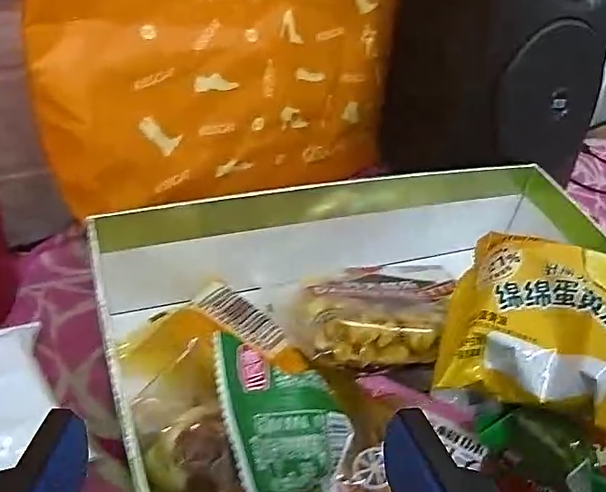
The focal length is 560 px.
Could you figure out which of the green box at x=307, y=203 and the green packet at x=280, y=426 is farther away? Answer in a sentence.
That would be the green box.

Distance of pixel x=455, y=206 from the lens? Tell me briefly.
Somewhere near 0.339 m.

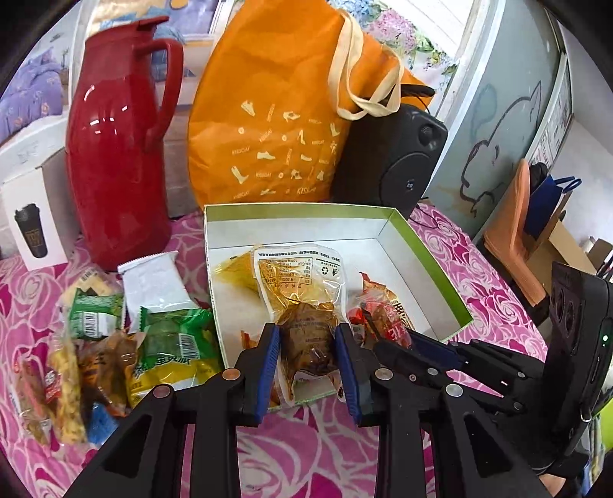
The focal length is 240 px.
Could you figure out which of pixel x=333, y=165 and pixel x=299, y=425 is farther away? Answer in a sentence.
That would be pixel x=333, y=165.

Distance of pixel x=326, y=335 from the lens? Tell me briefly.
Somewhere near 0.118 m.

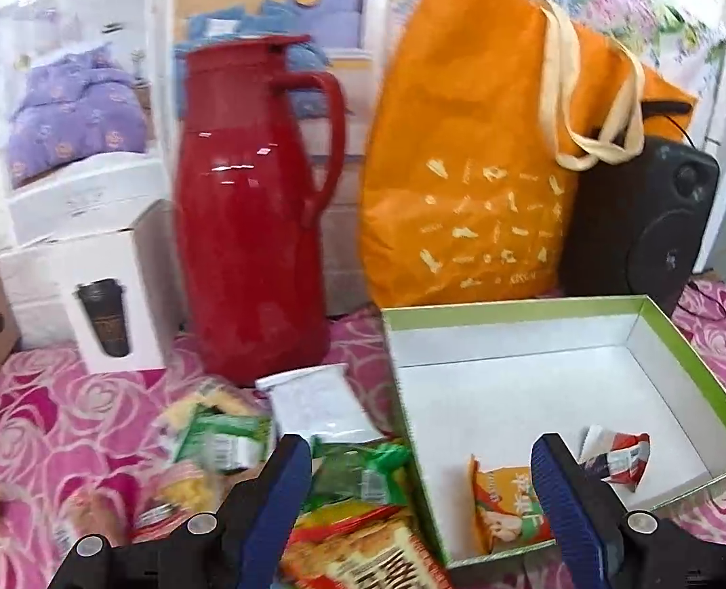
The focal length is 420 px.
Could you figure out which of the red thermos jug at x=254, y=210 and pixel x=306, y=277 is farther away? Answer in a sentence.
That would be pixel x=306, y=277.

Distance of the white cup carton at x=95, y=298 from the lens? Tell me briefly.
Somewhere near 0.331 m.

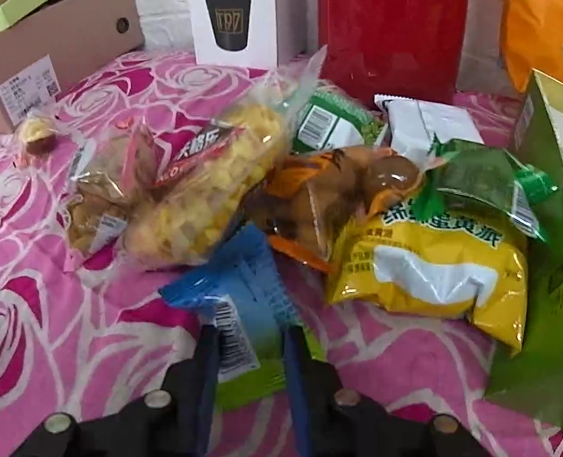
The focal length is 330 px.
Could you figure out which of the rose-print fleece cloth at x=50, y=324 and the flat snack packet at x=246, y=324 is farther away? Answer in a sentence.
That would be the rose-print fleece cloth.

Distance of pixel x=400, y=191 from the lens? Tell me briefly.
Somewhere near 0.129 m.

